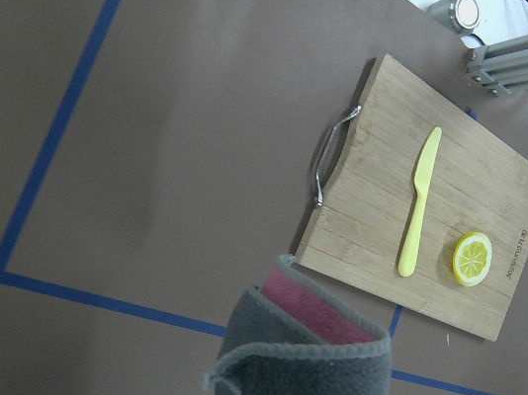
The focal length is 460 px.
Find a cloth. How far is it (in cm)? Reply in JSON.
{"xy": [300, 378], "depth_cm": 15.5}
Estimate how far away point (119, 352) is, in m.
0.404
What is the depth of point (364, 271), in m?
0.501
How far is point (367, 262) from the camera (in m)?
0.502
